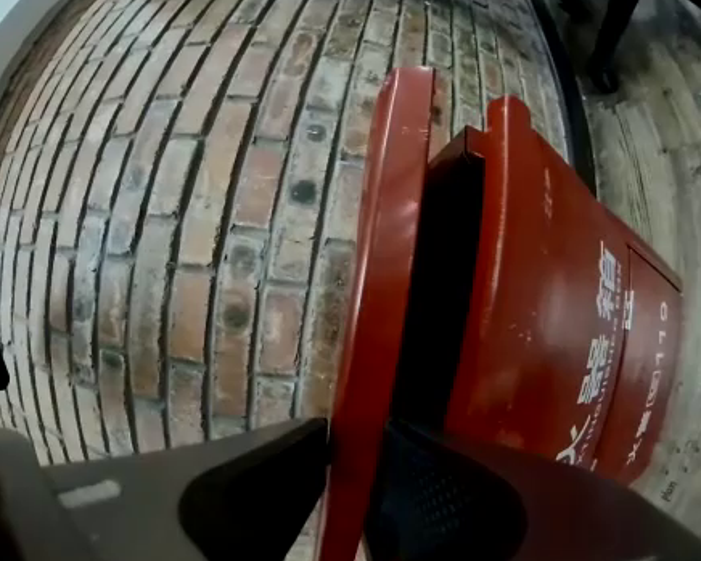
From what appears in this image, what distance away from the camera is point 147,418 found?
0.830ft

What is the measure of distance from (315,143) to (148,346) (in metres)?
0.351

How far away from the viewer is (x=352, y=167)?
31.8 cm

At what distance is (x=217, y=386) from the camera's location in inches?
10.85

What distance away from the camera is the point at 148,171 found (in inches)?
10.60

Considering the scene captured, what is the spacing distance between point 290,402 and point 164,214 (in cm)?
29.9

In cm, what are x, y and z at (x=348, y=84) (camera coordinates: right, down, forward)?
(-0.5, -30.1, 32.2)

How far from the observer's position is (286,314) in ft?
0.971

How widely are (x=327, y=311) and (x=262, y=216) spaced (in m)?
0.145

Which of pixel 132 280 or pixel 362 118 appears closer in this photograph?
pixel 132 280

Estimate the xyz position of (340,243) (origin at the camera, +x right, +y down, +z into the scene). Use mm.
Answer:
(-13, -48, 310)

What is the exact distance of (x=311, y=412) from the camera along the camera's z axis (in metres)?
0.294

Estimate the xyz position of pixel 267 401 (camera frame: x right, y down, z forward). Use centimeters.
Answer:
(-11.0, 15.7, 28.6)

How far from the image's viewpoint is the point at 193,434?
26.4 centimetres

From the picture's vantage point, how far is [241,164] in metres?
0.292

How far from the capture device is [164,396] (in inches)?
10.26

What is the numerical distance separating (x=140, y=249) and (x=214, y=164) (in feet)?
0.487

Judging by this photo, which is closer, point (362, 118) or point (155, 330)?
point (155, 330)

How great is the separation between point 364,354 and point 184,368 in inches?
11.42

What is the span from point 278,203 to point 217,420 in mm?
299
